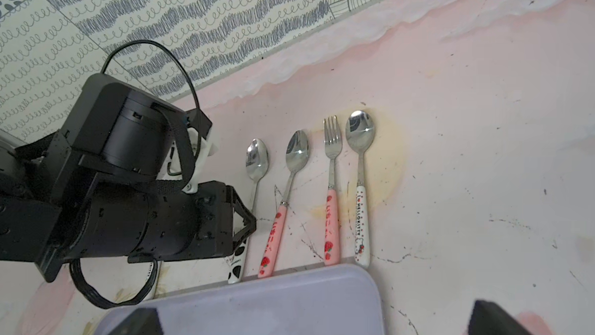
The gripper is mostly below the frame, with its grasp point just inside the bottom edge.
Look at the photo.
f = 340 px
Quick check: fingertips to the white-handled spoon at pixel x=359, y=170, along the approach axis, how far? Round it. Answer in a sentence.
The approach depth from the fingertips to the white-handled spoon at pixel x=359, y=170 is about 27 cm.
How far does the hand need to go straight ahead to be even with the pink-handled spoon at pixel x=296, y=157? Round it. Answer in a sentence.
Along where the gripper points, the separation between its tips and the pink-handled spoon at pixel x=296, y=157 is 31 cm.
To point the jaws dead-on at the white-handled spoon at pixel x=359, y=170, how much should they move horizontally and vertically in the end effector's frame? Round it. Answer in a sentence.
To line the gripper up with the white-handled spoon at pixel x=359, y=170 in its own frame, it should move 5 cm right and 13 cm down.
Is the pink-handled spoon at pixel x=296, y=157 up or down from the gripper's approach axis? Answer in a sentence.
To aim directly at the pink-handled spoon at pixel x=296, y=157, the end effector must shift, in its own frame, down.
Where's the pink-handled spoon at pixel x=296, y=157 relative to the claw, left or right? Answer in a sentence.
Compared with the jaws, the pink-handled spoon at pixel x=296, y=157 is off to the left.
